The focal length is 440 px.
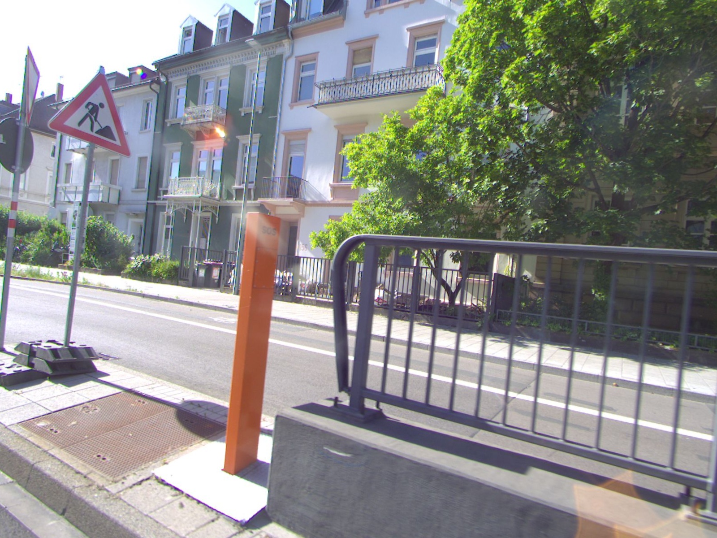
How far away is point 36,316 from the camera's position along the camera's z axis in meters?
8.29

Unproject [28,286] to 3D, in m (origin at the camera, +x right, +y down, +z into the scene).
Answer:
(-9.90, 0.50, 13.16)

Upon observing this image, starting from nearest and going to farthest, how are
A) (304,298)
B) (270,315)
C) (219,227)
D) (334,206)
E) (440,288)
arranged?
(440,288)
(270,315)
(304,298)
(334,206)
(219,227)

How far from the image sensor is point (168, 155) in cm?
2654

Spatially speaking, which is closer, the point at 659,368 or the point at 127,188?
the point at 659,368

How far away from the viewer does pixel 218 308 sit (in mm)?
11849

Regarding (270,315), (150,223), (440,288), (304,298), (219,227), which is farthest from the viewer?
(150,223)

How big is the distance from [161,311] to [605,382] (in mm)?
9415

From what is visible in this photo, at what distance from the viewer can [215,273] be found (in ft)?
61.2

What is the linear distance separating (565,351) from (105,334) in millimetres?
8860

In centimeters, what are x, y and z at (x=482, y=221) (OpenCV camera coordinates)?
(402, -147, 1440)

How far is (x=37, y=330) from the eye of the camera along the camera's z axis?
695 centimetres

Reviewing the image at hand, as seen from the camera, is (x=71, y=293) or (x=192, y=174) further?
(x=192, y=174)

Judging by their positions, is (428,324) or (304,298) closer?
(428,324)

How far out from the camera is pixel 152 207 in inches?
1056

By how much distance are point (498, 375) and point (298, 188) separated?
57.7 feet

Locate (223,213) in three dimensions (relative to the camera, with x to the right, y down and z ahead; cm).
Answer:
(-719, -285, 2361)

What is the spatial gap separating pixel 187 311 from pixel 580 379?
354 inches

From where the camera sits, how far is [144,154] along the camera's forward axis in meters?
27.7

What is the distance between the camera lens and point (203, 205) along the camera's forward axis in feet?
80.1

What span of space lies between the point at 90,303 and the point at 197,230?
1489 cm

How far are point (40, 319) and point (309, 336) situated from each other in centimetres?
490

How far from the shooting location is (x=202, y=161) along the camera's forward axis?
25092 millimetres
